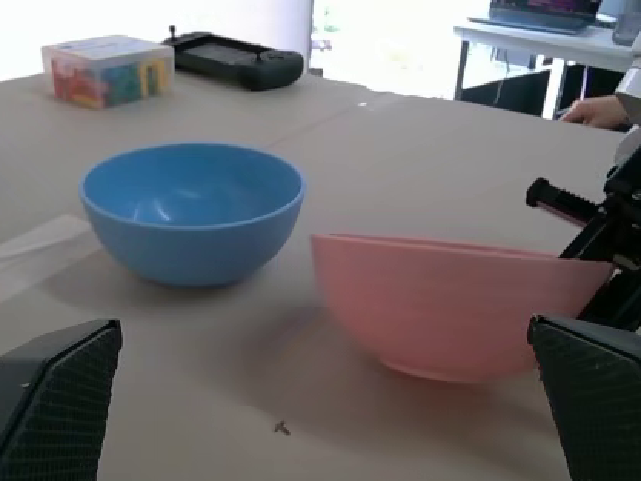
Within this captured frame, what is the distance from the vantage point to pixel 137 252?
311 millimetres

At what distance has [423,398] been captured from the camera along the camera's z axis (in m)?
0.27

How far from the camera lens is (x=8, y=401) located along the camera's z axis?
6.6cm

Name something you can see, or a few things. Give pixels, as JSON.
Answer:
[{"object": "pink bowl", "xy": [445, 306]}]

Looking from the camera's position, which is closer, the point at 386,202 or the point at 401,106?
the point at 386,202

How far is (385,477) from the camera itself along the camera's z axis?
23.3 cm

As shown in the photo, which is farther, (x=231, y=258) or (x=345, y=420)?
(x=231, y=258)

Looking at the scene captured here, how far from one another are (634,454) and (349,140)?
55.0 centimetres

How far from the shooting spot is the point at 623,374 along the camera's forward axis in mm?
78

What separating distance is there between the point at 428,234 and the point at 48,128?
1.316 feet

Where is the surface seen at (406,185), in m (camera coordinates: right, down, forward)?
(0.069, -0.044, 0.506)

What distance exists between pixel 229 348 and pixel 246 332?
1.6 centimetres

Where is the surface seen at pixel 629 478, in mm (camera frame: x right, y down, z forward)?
(39, 30, 77)

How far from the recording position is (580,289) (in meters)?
0.23

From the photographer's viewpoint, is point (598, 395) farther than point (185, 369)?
No

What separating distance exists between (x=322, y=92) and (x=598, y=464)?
0.72m

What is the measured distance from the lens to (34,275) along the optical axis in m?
0.35

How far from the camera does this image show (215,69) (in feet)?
2.54
